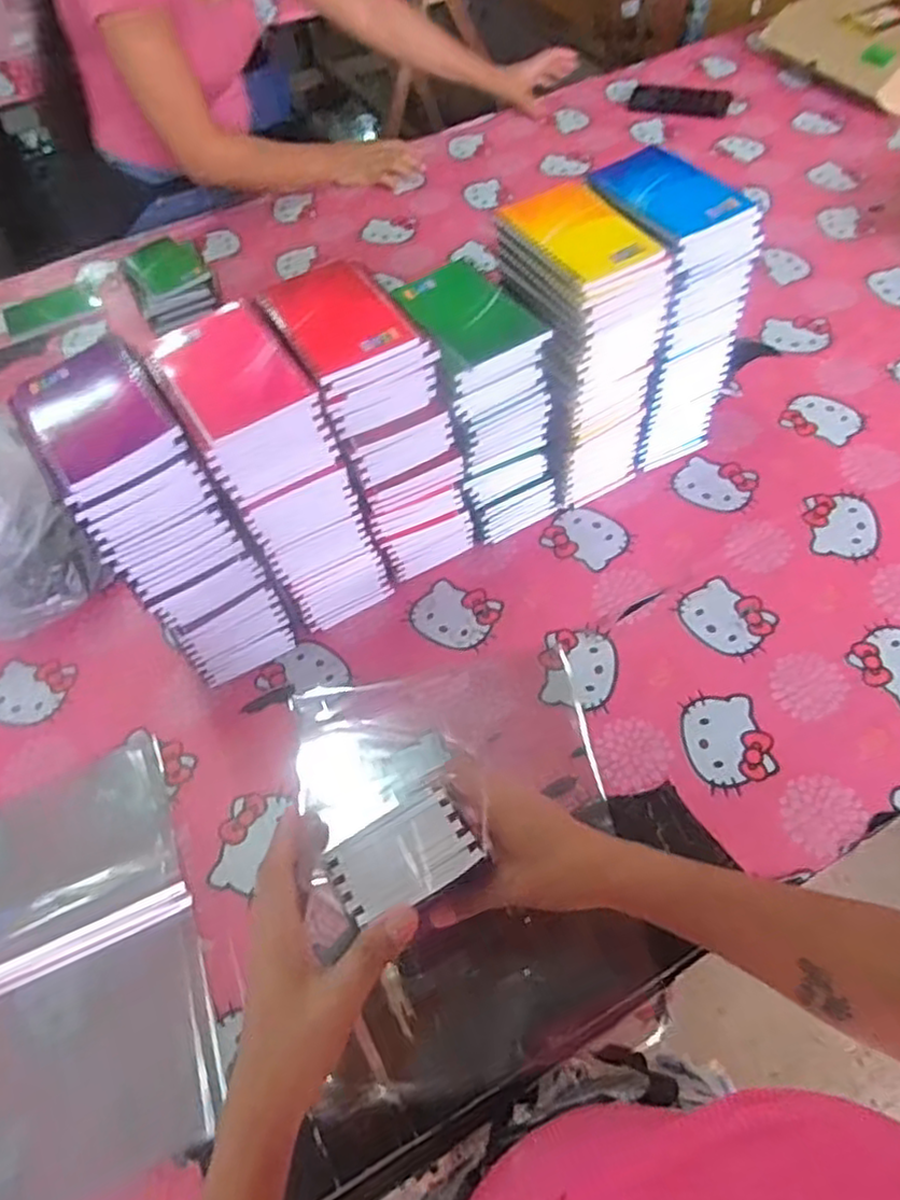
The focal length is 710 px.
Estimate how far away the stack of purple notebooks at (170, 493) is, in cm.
60.7
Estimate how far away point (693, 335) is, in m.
0.677
